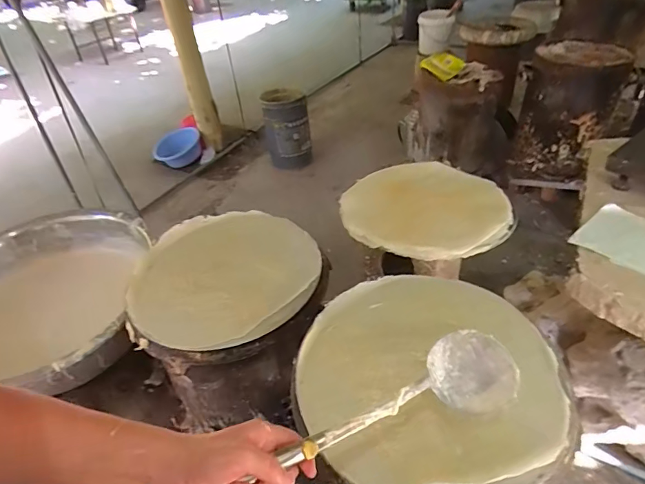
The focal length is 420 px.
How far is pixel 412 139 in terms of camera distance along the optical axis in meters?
2.616

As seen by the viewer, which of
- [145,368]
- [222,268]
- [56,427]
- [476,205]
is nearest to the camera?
[56,427]

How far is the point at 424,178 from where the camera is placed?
1.100 m

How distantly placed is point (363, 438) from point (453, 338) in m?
0.196

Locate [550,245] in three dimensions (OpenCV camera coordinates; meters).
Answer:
(1.101, 0.018, 2.042)

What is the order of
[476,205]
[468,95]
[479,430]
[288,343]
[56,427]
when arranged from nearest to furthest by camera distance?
[56,427] → [479,430] → [288,343] → [476,205] → [468,95]

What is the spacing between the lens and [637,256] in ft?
3.053

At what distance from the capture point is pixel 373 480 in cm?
52.9

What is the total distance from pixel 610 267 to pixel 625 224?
0.628ft

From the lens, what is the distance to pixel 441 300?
2.438 feet

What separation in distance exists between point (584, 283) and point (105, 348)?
104.9 cm

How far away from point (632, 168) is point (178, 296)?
1174mm

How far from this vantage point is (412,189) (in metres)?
1.069

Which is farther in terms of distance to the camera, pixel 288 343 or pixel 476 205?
pixel 476 205

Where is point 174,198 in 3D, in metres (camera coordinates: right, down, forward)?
(-0.925, -0.270, 2.652)

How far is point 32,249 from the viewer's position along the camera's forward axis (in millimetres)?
1224

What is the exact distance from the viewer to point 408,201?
1.039 meters

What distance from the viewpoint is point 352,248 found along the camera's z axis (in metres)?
1.952

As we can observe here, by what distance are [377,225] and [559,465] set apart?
56.9 cm

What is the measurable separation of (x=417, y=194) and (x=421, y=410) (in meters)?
0.590

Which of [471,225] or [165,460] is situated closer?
[165,460]

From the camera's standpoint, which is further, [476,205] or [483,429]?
[476,205]

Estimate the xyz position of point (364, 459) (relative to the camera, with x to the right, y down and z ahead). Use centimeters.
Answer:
(5.5, 28.3, 55.2)
